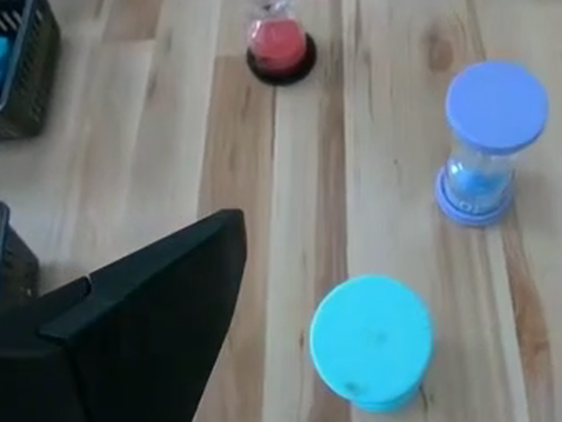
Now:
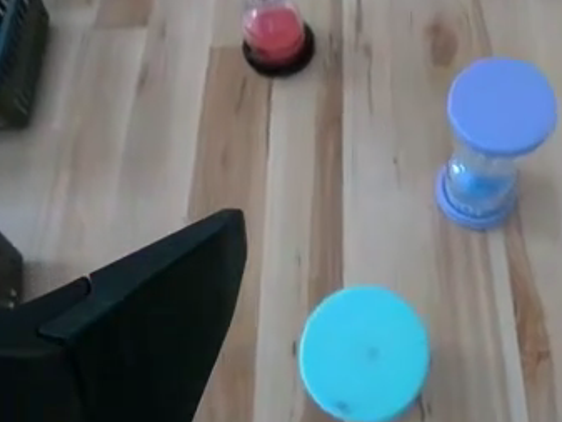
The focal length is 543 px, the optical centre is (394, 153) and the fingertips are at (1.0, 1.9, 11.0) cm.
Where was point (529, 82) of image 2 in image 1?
[522, 83]
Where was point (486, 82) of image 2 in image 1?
[481, 82]
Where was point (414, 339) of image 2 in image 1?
[419, 325]
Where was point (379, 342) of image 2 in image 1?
[386, 328]
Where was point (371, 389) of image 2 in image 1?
[379, 372]
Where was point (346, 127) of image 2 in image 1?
[347, 131]
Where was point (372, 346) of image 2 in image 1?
[380, 331]
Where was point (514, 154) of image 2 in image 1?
[510, 151]
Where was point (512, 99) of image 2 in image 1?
[507, 99]
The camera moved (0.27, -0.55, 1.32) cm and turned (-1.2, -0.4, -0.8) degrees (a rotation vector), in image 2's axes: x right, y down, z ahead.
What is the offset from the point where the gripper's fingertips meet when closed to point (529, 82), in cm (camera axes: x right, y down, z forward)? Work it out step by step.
In image 1: (522, 83)
Lens distortion: small
Corrected for the turn = (522, 83) rotated by (1.2, 0.4, 0.8) degrees = (527, 73)
Shift in y = 73 - 82 = -9 px, too small to triangulate
Depth by eye ≈ 22.5 cm
Right of the camera = (x - centre x) * depth / focal length = (529 - 394) * 22.5 / 543 = 5.6 cm
Down from the camera = (y - centre y) * depth / focal length = (82 - 153) * 22.5 / 543 = -2.9 cm
Offset = (right, down, depth) - fingertips = (5.6, -2.9, 22.5) - (1.0, 1.9, 11.0) = (4.6, -4.8, 11.5) cm
If I closed now, would that point be between the fingertips? no
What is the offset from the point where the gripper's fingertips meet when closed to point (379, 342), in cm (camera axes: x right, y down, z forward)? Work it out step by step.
In image 1: (386, 328)
Lens distortion: small
Corrected for the turn = (386, 328) rotated by (1.2, 0.4, 0.8) degrees = (387, 315)
Shift in y = 315 - 342 = -27 px
Pixels from centre = 315 - 153 = 162 px
Depth = (focal length * move down - pixels from centre * move ahead) / shift = (543 * (-0.55) - 162 * 1.32) / (-27) = (-298.65 - 213.84) / (-27) = -512.49 / (-27) = 19.0 cm
Right of the camera = (x - centre x) * depth / focal length = (379 - 394) * 19.0 / 543 = -0.5 cm
Down from the camera = (y - centre y) * depth / focal length = (342 - 153) * 19.0 / 543 = 6.6 cm
Offset = (right, down, depth) - fingertips = (-0.5, 6.6, 19.0) - (1.0, 1.9, 11.0) = (-1.5, 4.7, 8.0) cm
If I closed now, would that point be between the fingertips? no
